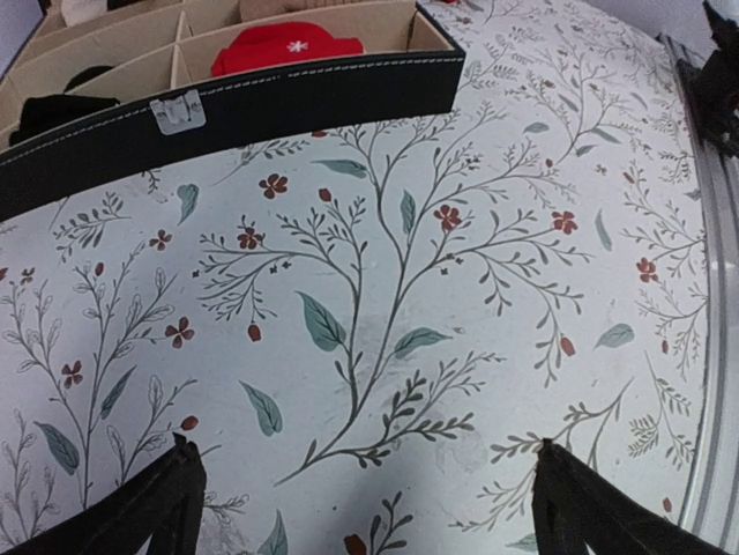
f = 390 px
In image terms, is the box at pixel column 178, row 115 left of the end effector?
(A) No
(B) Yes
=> (B) Yes
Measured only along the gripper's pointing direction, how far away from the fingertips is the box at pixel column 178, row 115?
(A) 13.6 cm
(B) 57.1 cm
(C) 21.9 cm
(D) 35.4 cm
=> (A) 13.6 cm
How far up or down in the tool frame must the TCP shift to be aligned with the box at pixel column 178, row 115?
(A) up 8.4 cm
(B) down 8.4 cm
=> (A) up 8.4 cm
